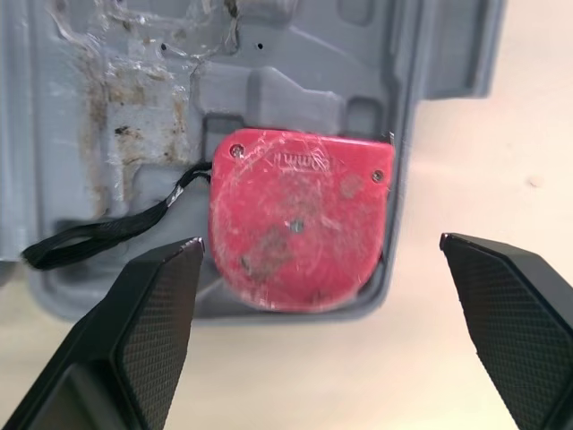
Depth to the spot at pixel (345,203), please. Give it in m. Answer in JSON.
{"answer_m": 0.112}
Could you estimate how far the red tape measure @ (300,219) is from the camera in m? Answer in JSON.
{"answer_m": 0.110}
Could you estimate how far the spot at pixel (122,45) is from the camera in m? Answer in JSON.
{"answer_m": 0.111}
